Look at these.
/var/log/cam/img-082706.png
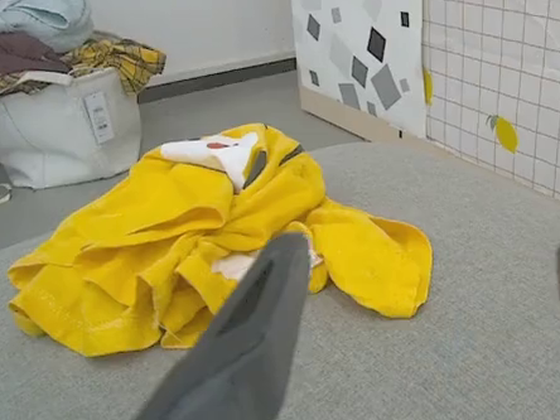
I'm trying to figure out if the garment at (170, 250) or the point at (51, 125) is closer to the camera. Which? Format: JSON {"value": "garment at (170, 250)"}
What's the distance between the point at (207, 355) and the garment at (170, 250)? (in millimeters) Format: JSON {"value_mm": 272}
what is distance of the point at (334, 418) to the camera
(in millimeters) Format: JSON {"value_mm": 292}
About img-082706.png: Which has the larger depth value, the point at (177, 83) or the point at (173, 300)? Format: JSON {"value": "point at (177, 83)"}
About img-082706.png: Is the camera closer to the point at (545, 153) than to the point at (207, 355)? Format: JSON {"value": false}
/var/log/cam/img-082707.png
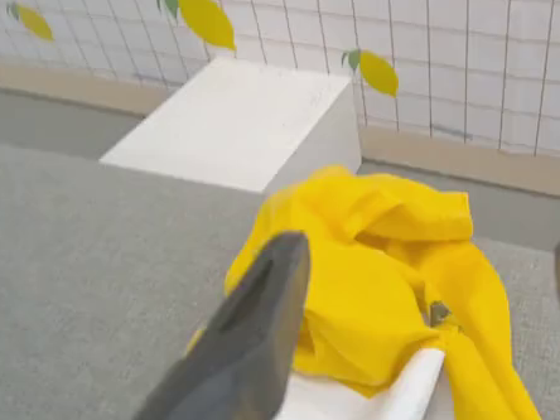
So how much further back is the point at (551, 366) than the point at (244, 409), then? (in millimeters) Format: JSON {"value_mm": 152}
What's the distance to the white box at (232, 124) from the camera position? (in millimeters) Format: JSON {"value_mm": 793}
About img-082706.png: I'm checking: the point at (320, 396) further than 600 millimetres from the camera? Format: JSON {"value": false}
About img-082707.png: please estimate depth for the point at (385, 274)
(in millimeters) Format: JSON {"value_mm": 226}
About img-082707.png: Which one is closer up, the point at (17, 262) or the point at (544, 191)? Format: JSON {"value": "point at (17, 262)"}
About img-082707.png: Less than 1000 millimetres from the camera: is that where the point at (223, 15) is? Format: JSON {"value": true}
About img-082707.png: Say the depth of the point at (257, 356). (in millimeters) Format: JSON {"value_mm": 85}
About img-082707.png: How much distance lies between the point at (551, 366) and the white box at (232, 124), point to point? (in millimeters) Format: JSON {"value_mm": 606}
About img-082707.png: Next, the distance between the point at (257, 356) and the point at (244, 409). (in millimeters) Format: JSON {"value_mm": 7}
